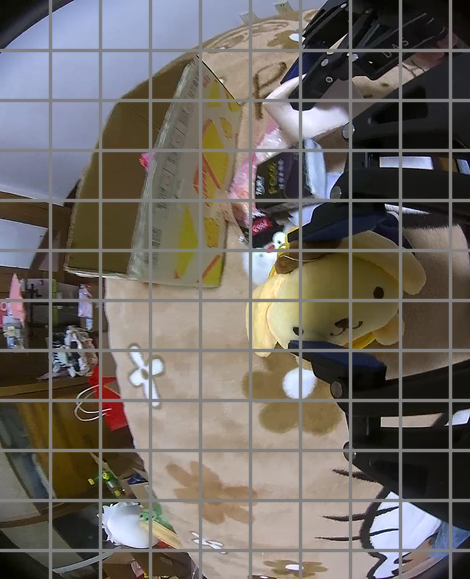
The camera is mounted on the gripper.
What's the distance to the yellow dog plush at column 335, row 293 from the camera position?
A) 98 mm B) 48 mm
A

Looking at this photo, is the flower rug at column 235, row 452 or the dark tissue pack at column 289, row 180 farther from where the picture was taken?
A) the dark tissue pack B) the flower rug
B

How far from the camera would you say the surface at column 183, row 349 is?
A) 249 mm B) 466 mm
A

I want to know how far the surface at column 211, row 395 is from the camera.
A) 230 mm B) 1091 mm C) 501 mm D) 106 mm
A

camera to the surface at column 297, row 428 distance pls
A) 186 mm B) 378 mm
A

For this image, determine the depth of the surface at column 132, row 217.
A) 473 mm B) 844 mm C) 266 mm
C

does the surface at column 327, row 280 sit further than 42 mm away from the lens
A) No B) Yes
B

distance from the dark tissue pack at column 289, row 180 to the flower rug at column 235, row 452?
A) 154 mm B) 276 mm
B

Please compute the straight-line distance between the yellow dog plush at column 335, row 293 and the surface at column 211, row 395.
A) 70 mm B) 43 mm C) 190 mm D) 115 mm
C

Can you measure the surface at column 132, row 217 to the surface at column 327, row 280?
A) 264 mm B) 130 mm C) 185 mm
A

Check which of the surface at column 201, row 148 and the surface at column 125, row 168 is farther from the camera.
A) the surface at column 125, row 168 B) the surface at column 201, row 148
A

